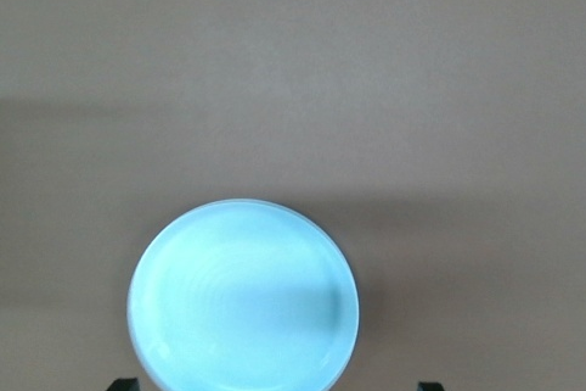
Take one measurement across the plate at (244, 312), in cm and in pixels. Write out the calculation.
Actual size ≈ 19.0 cm
Opposite edges: (128, 311), (358, 311)
Size in pixels = 358 - 128 = 230 px
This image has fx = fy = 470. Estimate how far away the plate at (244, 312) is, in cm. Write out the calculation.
Distance from the camera = focal length × actual size / size in pixels = 470 × 19.0 / 230 = 38.8 cm
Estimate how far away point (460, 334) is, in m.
0.393
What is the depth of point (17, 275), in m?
0.390
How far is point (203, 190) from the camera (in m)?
0.377
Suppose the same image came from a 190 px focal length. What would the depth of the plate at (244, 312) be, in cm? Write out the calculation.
Distance from the camera = focal length × actual size / size in pixels = 190 × 19.0 / 230 = 15.7 cm
